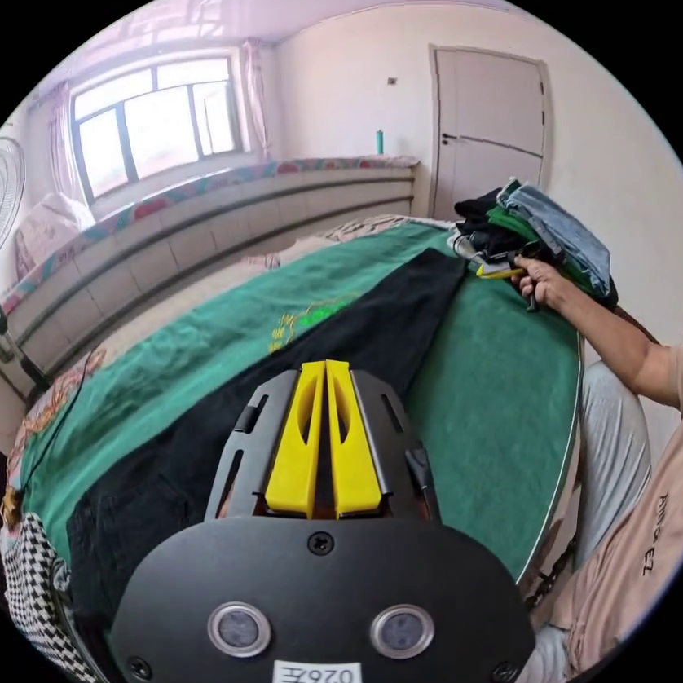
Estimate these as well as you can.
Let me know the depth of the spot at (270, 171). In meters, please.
It's about 1.38 meters away.
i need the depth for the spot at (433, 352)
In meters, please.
Roughly 0.47 meters from the viewpoint.
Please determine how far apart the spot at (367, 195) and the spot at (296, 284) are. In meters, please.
2.12 meters
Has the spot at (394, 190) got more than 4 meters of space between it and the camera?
No.
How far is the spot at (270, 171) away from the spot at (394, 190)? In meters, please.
About 1.70 meters, straight-line.
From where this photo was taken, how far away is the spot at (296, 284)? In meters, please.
Roughly 0.69 meters.
